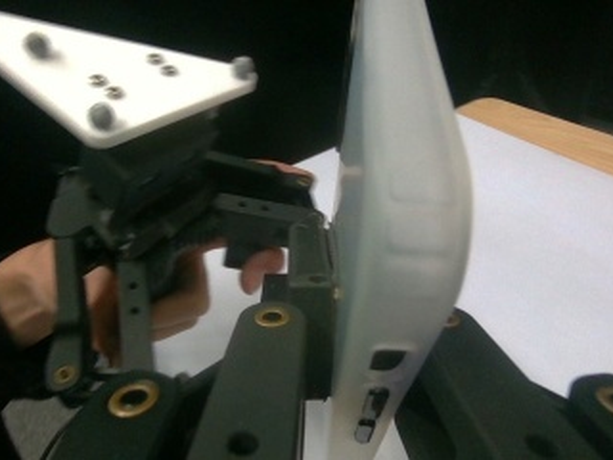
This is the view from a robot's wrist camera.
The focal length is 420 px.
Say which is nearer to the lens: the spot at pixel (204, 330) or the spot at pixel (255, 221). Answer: the spot at pixel (255, 221)
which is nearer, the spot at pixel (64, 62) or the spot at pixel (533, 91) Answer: the spot at pixel (64, 62)
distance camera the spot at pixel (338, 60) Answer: about 120 cm
